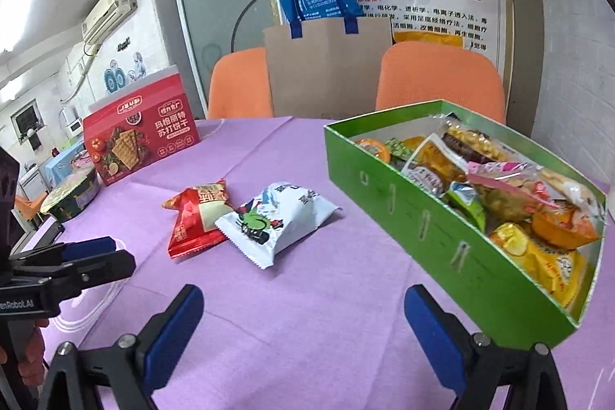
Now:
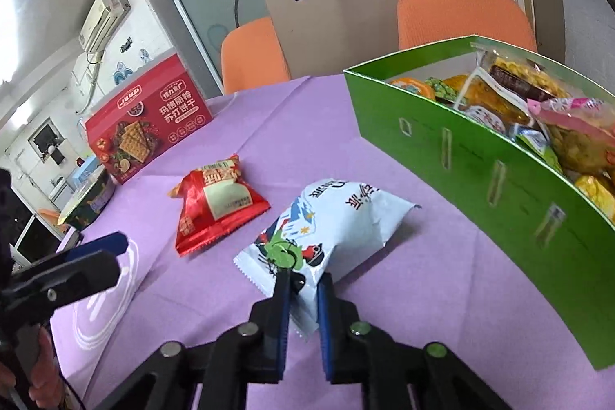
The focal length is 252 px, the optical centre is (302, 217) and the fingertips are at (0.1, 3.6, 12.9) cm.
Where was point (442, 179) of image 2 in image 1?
[386, 218]
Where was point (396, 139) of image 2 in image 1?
[356, 185]
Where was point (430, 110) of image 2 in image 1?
[383, 170]
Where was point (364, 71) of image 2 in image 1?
[337, 128]
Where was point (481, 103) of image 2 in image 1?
[426, 164]
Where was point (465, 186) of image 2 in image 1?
[403, 225]
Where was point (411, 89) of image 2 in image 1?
[372, 150]
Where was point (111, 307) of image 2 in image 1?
[96, 297]
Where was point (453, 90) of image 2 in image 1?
[409, 150]
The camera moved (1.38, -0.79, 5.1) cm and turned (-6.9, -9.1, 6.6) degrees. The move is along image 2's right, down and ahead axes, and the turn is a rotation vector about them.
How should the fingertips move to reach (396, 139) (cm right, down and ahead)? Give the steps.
Same point in image 1: (356, 185)
Lens distortion: small
With the camera's turn undone = (356, 185) rotated by (6.9, 9.1, -6.6) degrees = (395, 142)
Parallax in y = 142 - 139 = 3 px, too small to triangulate
Depth ≈ 17.1 cm
Right of the camera ≈ 7.0 cm
Down from the camera ≈ -5.8 cm
From the fingertips = (right, down, depth) - fingertips = (7.0, -5.8, 17.1) - (0.1, 3.6, 12.9) = (6.9, -9.4, 4.2) cm
Between the fingers? no
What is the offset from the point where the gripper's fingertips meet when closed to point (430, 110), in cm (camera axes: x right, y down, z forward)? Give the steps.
Same point in image 1: (383, 170)
Lens distortion: too large to triangulate
Depth ≈ 11.8 cm
Right of the camera ≈ 7.1 cm
Down from the camera ≈ -5.9 cm
From the fingertips = (right, down, depth) - fingertips = (7.1, -5.9, 11.8) - (0.1, 3.6, 12.9) = (7.0, -9.5, -1.1) cm
Between the fingers? no
